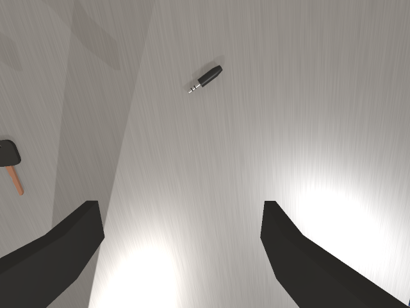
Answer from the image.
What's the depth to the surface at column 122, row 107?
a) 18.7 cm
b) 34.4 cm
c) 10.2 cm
a
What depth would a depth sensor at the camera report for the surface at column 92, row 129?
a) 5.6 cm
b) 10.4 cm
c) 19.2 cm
c
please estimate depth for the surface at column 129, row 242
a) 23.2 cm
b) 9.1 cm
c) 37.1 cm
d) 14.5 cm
a
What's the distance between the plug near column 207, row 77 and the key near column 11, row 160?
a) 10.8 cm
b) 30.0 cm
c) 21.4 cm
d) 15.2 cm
c
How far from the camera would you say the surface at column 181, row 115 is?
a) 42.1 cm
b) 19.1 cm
b
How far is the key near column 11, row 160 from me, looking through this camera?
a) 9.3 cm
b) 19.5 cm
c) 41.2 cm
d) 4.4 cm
b
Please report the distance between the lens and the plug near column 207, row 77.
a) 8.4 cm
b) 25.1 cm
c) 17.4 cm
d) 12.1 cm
c
